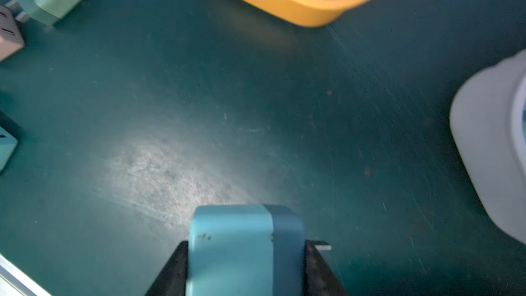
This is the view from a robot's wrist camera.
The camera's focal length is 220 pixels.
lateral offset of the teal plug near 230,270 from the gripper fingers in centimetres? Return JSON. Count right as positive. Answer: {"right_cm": -0.8}
